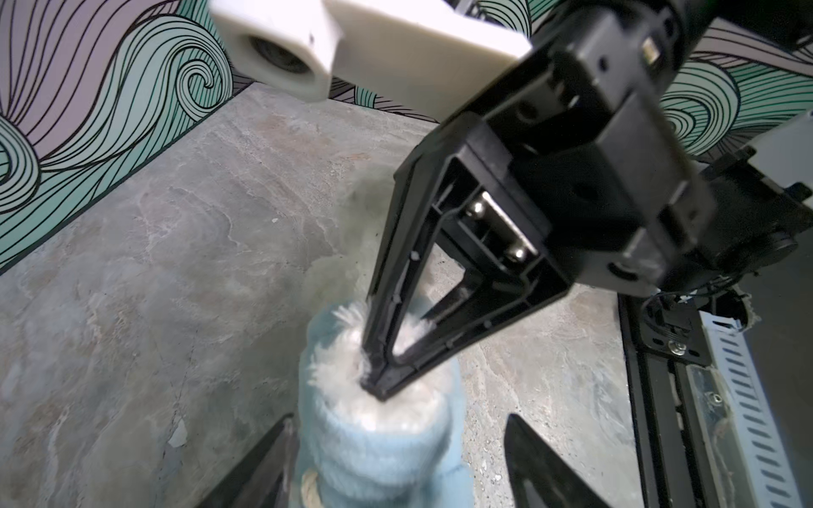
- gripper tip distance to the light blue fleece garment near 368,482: 2.0 centimeters
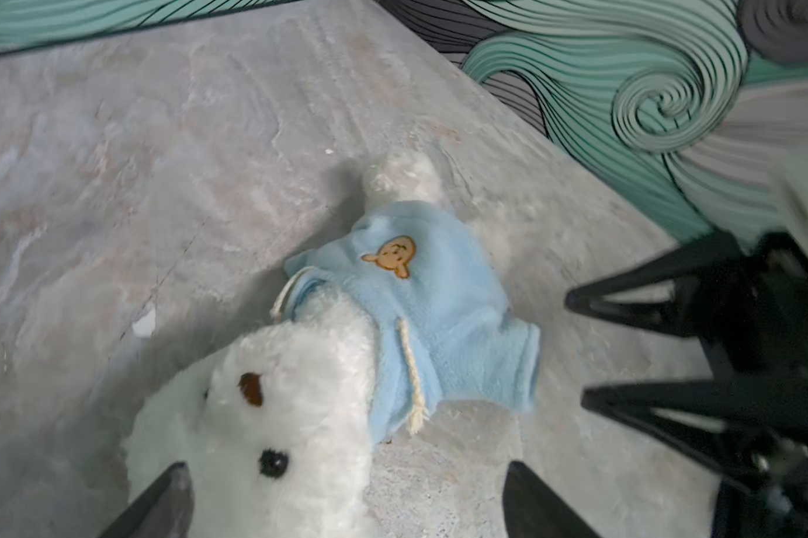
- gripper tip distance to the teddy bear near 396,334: 13.4 centimeters
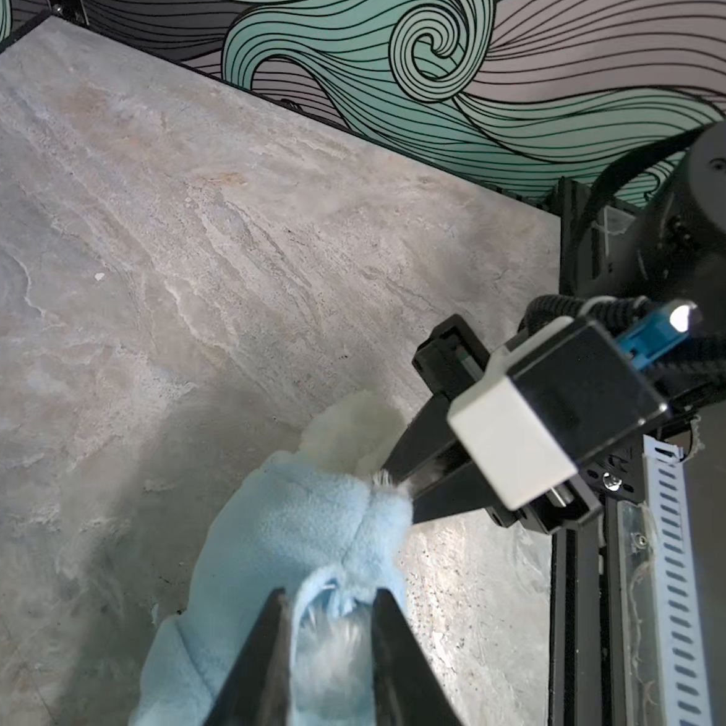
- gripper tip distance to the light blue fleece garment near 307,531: 7.6 centimeters
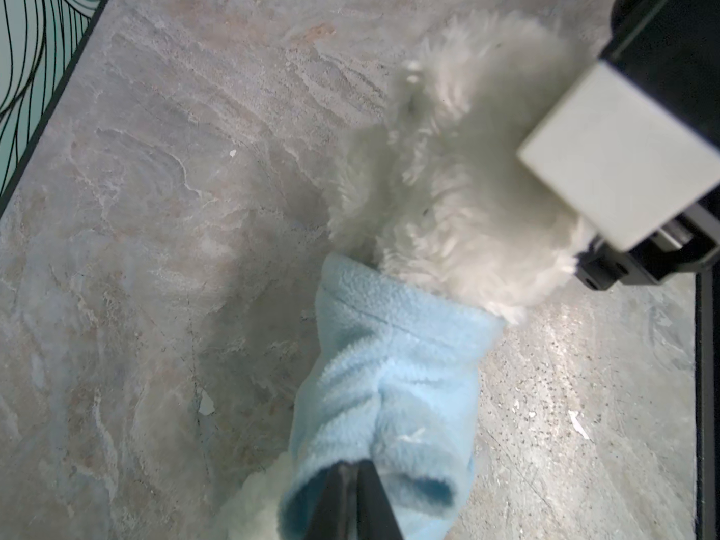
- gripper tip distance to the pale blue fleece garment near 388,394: 3.3 centimeters
